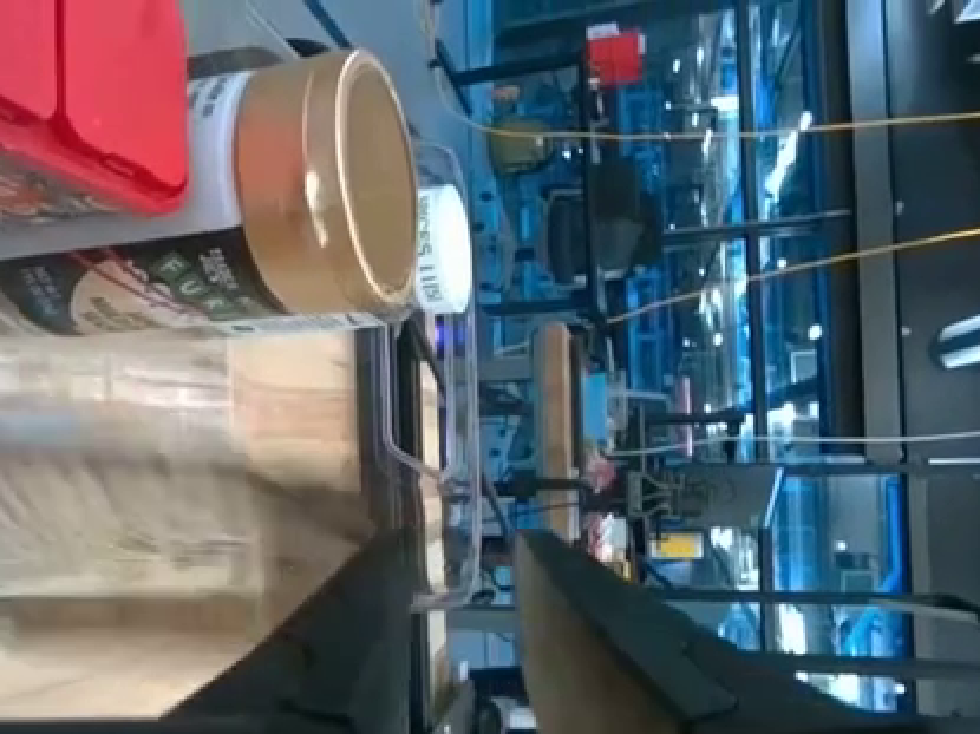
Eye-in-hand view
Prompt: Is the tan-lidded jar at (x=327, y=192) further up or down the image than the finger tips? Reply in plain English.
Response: In the image, the tan-lidded jar at (x=327, y=192) appears further up.

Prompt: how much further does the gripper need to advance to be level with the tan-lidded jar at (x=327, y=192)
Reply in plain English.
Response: Roughly 6.9 cm.

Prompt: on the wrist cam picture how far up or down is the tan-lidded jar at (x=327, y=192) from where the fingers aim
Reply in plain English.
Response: 4.8 cm up.

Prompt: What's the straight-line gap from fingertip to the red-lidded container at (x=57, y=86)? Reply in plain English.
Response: The gap is 9.5 cm.

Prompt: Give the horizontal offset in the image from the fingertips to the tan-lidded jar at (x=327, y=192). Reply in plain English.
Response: 2.6 cm left, approximately.

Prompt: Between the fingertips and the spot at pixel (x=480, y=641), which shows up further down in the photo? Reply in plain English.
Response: The spot at pixel (x=480, y=641) is further down in the photo.

